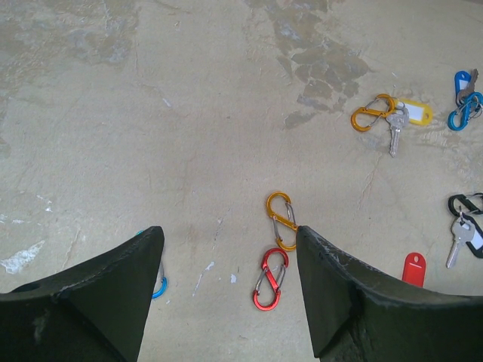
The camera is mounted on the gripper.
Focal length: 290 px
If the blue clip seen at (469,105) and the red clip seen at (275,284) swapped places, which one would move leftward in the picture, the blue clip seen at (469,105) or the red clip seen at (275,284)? the blue clip
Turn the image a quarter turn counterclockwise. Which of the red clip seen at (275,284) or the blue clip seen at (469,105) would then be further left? the blue clip
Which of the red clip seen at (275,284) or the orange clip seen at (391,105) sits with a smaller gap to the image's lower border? the red clip
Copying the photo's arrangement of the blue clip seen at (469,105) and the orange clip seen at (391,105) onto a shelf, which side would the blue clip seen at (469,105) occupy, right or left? right
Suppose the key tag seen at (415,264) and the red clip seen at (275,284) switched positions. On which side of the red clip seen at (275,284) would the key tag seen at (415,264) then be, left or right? left
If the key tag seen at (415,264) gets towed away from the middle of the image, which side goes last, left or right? left
